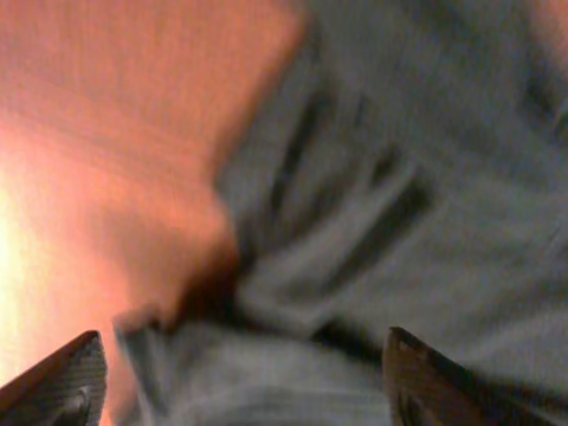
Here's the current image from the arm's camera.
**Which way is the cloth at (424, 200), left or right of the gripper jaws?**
right

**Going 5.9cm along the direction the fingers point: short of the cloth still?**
yes

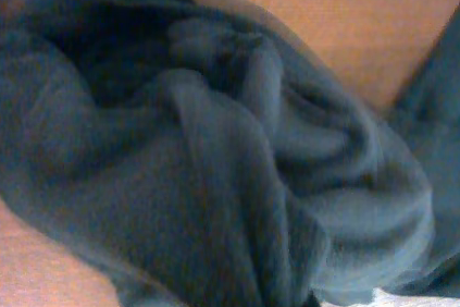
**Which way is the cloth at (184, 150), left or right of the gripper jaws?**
left

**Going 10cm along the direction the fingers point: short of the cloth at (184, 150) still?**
no

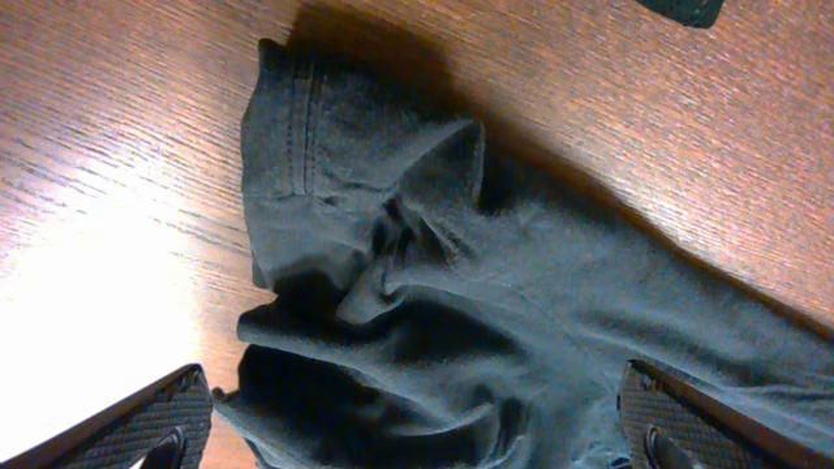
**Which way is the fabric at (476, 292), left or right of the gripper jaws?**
right

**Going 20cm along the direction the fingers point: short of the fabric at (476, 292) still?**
no

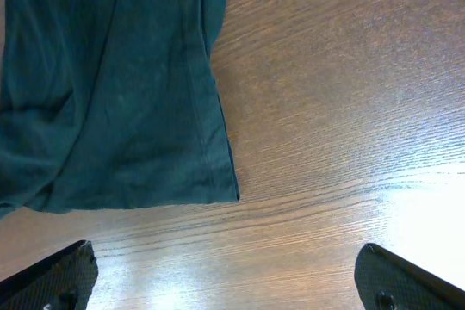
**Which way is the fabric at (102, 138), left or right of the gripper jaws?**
left

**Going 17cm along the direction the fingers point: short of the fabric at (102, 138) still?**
yes

